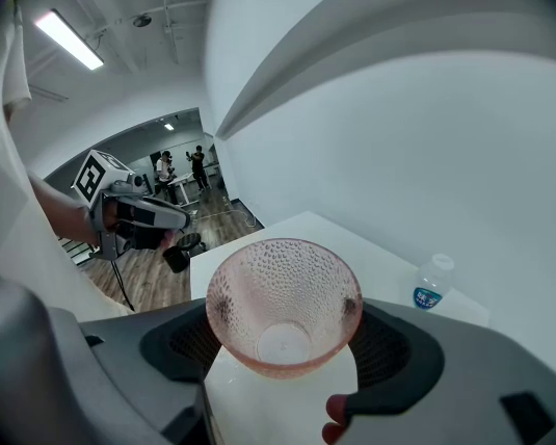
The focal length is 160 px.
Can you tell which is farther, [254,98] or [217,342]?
[254,98]

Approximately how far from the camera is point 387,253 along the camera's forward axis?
43.1 cm

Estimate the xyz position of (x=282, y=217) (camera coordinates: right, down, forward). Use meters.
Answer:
(0.035, -0.040, 1.348)

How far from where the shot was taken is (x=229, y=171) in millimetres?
3234

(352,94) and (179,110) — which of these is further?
(179,110)

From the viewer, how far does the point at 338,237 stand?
55.7 centimetres

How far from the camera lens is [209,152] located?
483.5 cm

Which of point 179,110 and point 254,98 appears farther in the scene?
point 179,110

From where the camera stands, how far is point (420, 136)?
0.27m

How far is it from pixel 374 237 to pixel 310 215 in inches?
12.51

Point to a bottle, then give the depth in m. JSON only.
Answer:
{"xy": [429, 283], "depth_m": 0.180}

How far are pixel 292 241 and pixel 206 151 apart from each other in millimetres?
5800

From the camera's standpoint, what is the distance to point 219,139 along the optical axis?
2.93 m

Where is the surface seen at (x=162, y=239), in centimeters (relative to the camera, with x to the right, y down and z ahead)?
(-18.5, 2.7, 22.3)

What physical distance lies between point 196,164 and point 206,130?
1973mm

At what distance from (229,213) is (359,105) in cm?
292.3

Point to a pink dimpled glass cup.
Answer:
(285, 307)

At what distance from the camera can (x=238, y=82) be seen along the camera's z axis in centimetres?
79.7

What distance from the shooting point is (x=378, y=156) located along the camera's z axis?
39.9 cm
